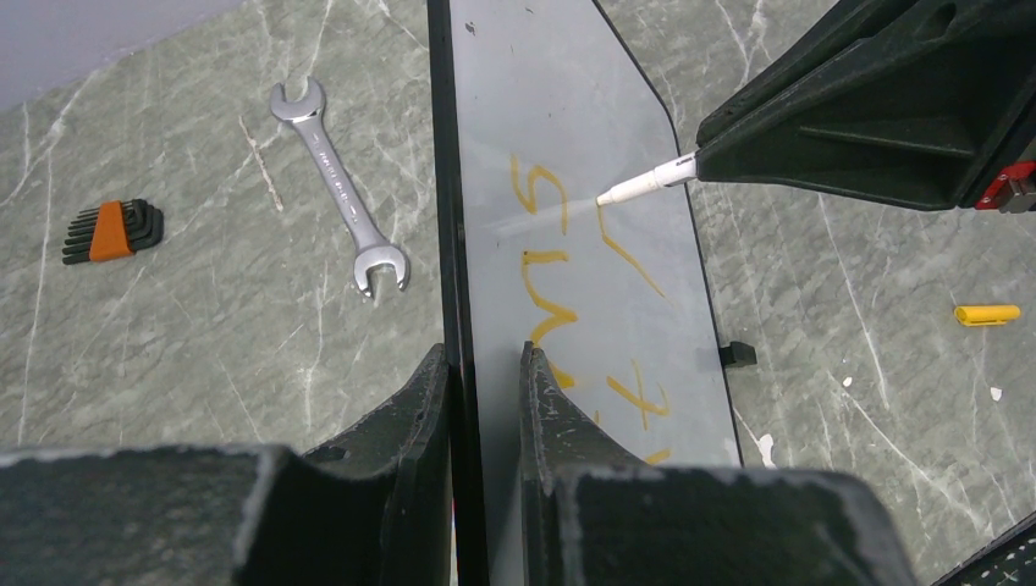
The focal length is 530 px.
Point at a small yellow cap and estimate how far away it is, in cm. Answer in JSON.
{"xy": [986, 314], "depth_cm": 39.1}
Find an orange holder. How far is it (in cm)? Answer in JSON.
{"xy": [109, 231], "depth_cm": 42.3}
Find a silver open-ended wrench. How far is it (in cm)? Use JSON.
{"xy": [340, 183], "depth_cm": 43.9}
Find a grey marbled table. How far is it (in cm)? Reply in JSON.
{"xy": [182, 354], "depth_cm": 40.2}
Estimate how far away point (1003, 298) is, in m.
0.402
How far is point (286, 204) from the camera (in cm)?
43.6
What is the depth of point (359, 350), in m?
0.400
